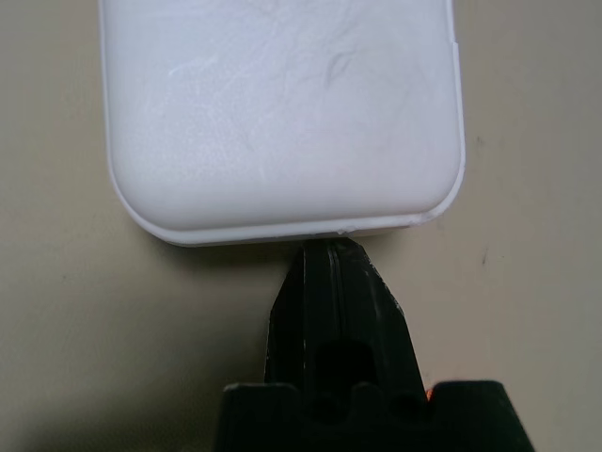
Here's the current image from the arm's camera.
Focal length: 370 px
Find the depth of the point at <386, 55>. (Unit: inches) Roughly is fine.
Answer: Roughly 4 in
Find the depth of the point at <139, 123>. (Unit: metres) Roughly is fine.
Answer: Roughly 0.08 m
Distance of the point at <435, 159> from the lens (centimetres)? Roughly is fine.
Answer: Roughly 9 cm
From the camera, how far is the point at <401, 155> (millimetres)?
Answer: Roughly 92 mm
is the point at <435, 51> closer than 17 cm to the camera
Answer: Yes
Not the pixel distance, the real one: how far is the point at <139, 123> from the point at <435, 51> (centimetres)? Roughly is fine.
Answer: Roughly 8 cm
